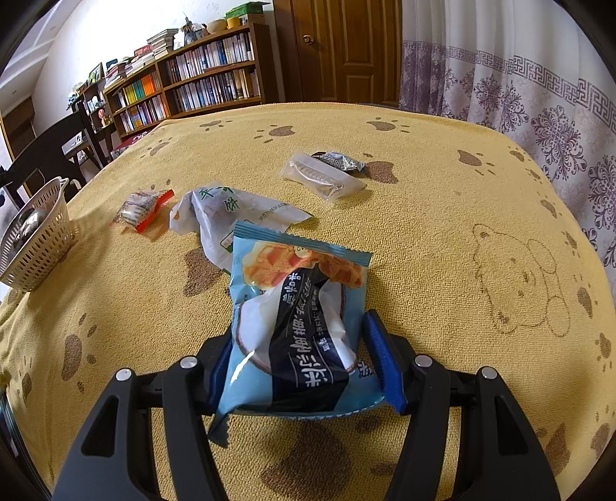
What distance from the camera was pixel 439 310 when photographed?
4.79 inches

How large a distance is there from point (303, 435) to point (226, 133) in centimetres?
39.3

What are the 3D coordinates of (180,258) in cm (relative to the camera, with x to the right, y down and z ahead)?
(-10.0, 0.4, 16.9)

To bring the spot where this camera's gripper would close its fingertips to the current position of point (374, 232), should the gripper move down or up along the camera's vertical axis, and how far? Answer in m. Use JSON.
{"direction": "up", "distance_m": 0.052}

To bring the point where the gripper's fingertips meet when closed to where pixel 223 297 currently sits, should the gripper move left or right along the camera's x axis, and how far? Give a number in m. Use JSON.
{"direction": "left", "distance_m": 0.054}

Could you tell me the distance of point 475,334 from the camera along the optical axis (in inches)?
4.24

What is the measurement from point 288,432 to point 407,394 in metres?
0.064

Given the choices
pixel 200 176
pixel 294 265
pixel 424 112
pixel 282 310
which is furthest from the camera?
pixel 424 112

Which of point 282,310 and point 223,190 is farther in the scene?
point 223,190

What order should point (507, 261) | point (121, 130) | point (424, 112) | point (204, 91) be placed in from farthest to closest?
point (121, 130) → point (204, 91) → point (424, 112) → point (507, 261)

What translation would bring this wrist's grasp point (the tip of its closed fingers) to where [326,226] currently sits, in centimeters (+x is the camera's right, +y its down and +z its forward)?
(1.4, -5.7, 4.6)

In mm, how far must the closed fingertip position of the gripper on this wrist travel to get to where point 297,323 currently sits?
45

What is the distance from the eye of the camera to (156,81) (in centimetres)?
122.1

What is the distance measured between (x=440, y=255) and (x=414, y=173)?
0.107 metres

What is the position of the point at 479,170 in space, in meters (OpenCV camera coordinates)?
(0.211, -0.101, 0.217)

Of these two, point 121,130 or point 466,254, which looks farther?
point 121,130

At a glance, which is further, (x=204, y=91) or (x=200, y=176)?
(x=204, y=91)

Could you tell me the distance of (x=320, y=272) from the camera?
10.5cm

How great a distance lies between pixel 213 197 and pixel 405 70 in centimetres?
134.9

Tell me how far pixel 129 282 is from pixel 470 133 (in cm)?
49.6

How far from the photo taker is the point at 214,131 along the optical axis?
34.4cm

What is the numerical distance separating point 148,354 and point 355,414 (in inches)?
5.12

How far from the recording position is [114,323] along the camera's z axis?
0.440 ft

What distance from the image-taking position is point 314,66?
47.16 inches

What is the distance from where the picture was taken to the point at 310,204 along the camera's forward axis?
0.194m

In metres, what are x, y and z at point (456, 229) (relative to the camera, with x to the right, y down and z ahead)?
(0.120, -0.020, 0.161)

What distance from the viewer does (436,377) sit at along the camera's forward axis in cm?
6.3
